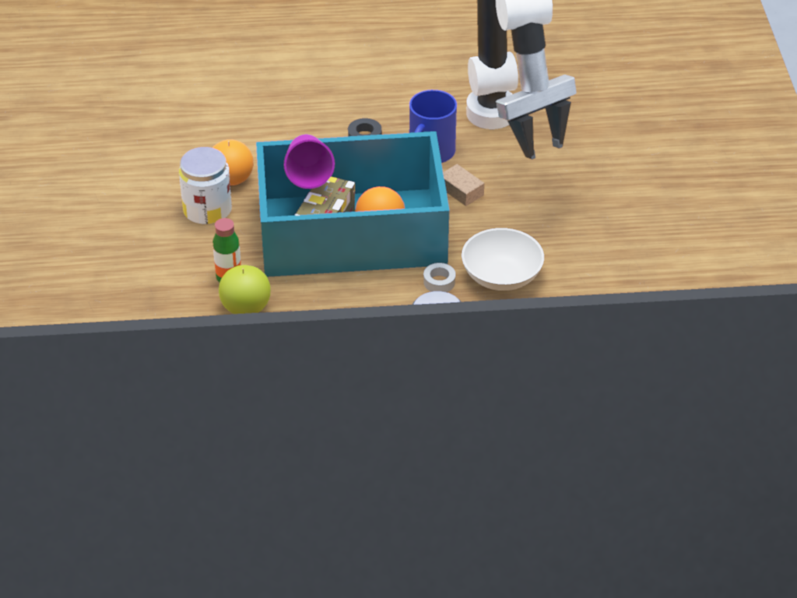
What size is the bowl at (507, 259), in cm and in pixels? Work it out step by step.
Actual size ~ 13.1 cm
Edge pixels: (462, 259), (543, 259)
Size in pixels = 543 - 462 = 81 px
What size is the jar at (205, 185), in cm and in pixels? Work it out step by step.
Actual size ~ 12.8 cm
Edge pixels: (201, 147), (209, 223)
Size in pixels = sqrt((209 - 201)**2 + (223 - 147)**2) = 76 px
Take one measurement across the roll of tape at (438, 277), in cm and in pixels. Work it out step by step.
Actual size ~ 4.9 cm
Edge pixels: (424, 277), (454, 277)
Size in pixels = 454 - 424 = 30 px
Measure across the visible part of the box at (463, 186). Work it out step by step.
Actual size ~ 7.6 cm
Edge pixels: (443, 172), (478, 197)
Size in pixels = sqrt((478 - 443)**2 + (197 - 172)**2) = 43 px
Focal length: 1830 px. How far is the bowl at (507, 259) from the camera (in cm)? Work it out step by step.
Distance = focal length * actual size / size in pixels = 1830 * 13.1 / 81 = 296.0 cm
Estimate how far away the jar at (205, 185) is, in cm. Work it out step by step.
Distance = focal length * actual size / size in pixels = 1830 * 12.8 / 76 = 308.2 cm
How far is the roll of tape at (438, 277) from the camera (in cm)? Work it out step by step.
Distance = focal length * actual size / size in pixels = 1830 * 4.9 / 30 = 298.9 cm
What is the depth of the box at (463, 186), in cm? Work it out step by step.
Distance = focal length * actual size / size in pixels = 1830 * 7.6 / 43 = 323.4 cm
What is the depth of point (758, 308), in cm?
248.6
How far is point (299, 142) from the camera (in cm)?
294.4
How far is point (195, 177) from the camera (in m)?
3.000
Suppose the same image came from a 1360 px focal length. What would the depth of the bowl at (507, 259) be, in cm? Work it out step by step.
Distance = focal length * actual size / size in pixels = 1360 * 13.1 / 81 = 220.0 cm
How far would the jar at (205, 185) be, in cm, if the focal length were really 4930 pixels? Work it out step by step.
Distance = focal length * actual size / size in pixels = 4930 * 12.8 / 76 = 830.3 cm
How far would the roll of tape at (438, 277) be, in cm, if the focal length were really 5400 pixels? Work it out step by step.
Distance = focal length * actual size / size in pixels = 5400 * 4.9 / 30 = 882.0 cm
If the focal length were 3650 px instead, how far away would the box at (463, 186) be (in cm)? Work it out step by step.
Distance = focal length * actual size / size in pixels = 3650 * 7.6 / 43 = 645.1 cm
